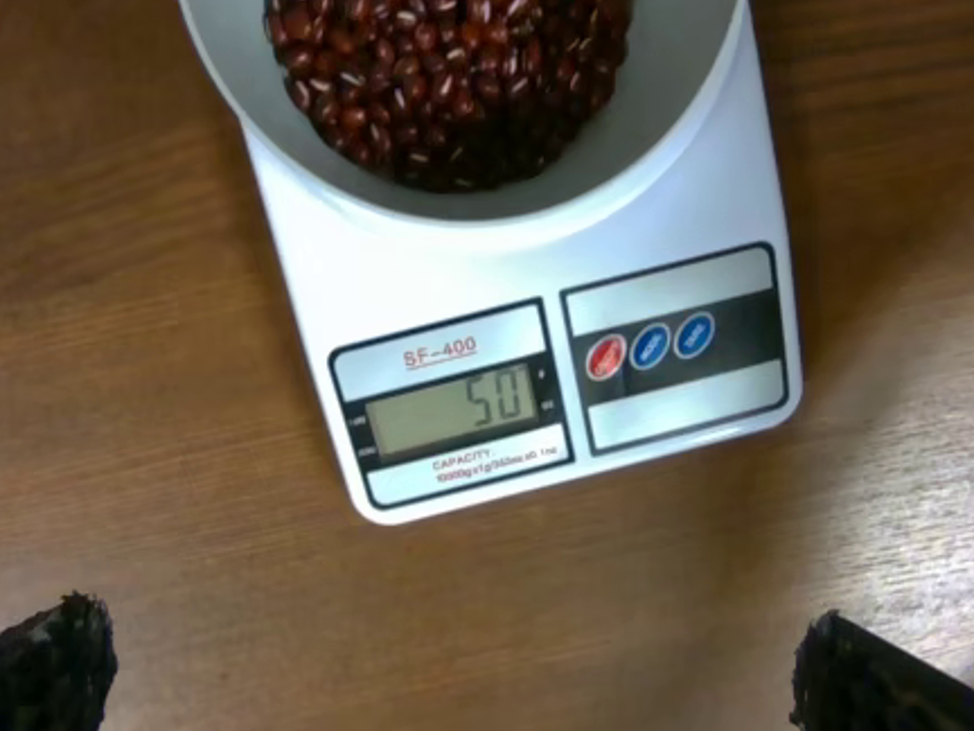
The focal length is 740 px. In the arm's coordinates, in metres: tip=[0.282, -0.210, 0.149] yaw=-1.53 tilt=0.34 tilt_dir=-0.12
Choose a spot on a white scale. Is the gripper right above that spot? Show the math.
White scale: at (528, 368)
Where the gripper would land: (441, 444)
Offset right in the picture ≈ 0.027 m
Offset up in the picture ≈ 0.024 m
Picture right, in the arm's axes = (cos(yaw), sin(yaw)) = (cos(-1.53), sin(-1.53)) = (0.041, -0.999)
Picture up, in the arm's axes = (-sin(yaw), cos(yaw)) = (0.999, 0.041)
Move = offset right × picture right + offset up × picture up = 0.027 × (0.041, -0.999) + 0.024 × (0.999, 0.041) = (0.025, -0.026) m
Target = tip + move = (0.282, -0.210) + (0.025, -0.026) = (0.307, -0.236) m
Length of the move = √(0.025² + (-0.026)²) = 0.036 m
Lined up (within 0.02 m)? 0.036 ≥ 0.02, so no
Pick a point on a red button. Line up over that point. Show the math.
Red button: at (609, 353)
Where the gripper would land: (441, 444)
Offset right in the picture ≈ 0.052 m
Offset up in the picture ≈ 0.029 m
Picture right, in the arm's axes = (cos(yaw), sin(yaw)) = (cos(-1.53), sin(-1.53)) = (0.041, -0.999)
Picture up, in the arm's axes = (-sin(yaw), cos(yaw)) = (0.999, 0.041)
Move = offset right × picture right + offset up × picture up = 0.052 × (0.041, -0.999) + 0.029 × (0.999, 0.041) = (0.031, -0.051) m
Target = tip + move = (0.282, -0.210) + (0.031, -0.051) = (0.313, -0.261) m
Length of the move = √(0.031² + (-0.051)²) = 0.060 m
Lined up to begin with (within 0.02 m)? 0.060 ≥ 0.02, so no
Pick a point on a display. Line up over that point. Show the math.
Display: at (483, 402)
Where the gripper would land: (441, 444)
Offset right in the picture ≈ 0.013 m
Offset up in the picture ≈ 0.013 m
Picture right, in the arm's axes = (cos(yaw), sin(yaw)) = (cos(-1.53), sin(-1.53)) = (0.041, -0.999)
Picture up, in the arm's axes = (-sin(yaw), cos(yaw)) = (0.999, 0.041)
Move = offset right × picture right + offset up × picture up = 0.013 × (0.041, -0.999) + 0.013 × (0.999, 0.041) = (0.014, -0.012) m
Target = tip + move = (0.282, -0.210) + (0.014, -0.012) = (0.296, -0.222) m
Length of the move = √(0.014² + (-0.012)²) = 0.018 m
Lined up to begin with (within 0.02 m)? 0.018 < 0.02, so yes
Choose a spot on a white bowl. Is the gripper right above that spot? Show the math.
White bowl: at (630, 145)
Where the gripper would land: (441, 444)
Offset right in the picture ≈ 0.041 m
Offset up in the picture ≈ 0.080 m
Picture right, in the arm's axes = (cos(yaw), sin(yaw)) = (cos(-1.53), sin(-1.53)) = (0.041, -0.999)
Picture up, in the arm's axes = (-sin(yaw), cos(yaw)) = (0.999, 0.041)
Move = offset right × picture right + offset up × picture up = 0.041 × (0.041, -0.999) + 0.080 × (0.999, 0.041) = (0.082, -0.038) m
Target = tip + move = (0.282, -0.210) + (0.082, -0.038) = (0.364, -0.248) m
Length of the move = √(0.082² + (-0.038)²) = 0.090 m
Lined up (within 0.02 m)? 0.090 ≥ 0.02, so no
